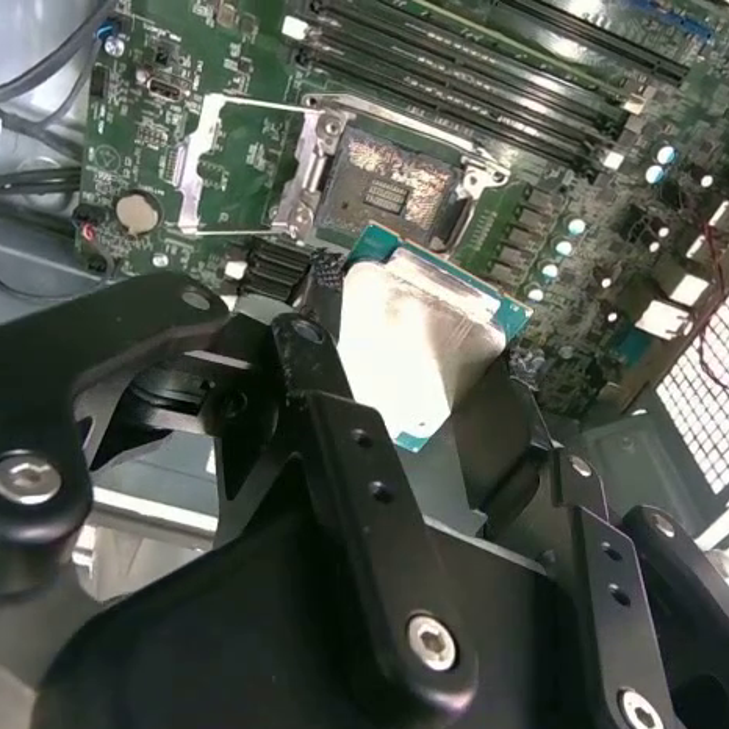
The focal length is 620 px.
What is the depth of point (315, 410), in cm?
8.8
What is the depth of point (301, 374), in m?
0.099
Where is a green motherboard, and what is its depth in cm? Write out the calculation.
Position in the image: (551, 144)
Opposite edges: (115, 38), (699, 228)
Apparent size = √((699 - 115)² + (228 - 38)²) = 614 px
Actual size ≈ 28.3 cm
Distance = focal length · actual size / apparent size = 620 · 28.3 / 614 = 28.6 cm
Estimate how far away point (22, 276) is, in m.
0.306
